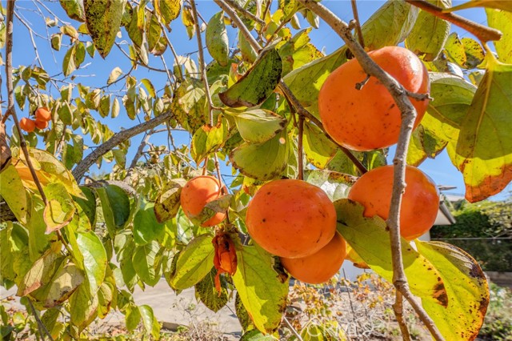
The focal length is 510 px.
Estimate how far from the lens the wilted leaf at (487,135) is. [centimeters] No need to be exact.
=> 39 cm
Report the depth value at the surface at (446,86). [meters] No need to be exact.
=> 0.43 m
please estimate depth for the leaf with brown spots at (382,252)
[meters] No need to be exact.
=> 0.37 m
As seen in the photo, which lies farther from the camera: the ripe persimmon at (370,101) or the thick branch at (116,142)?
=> the thick branch
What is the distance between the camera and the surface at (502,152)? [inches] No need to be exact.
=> 15 in
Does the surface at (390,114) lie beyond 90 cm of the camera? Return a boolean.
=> false
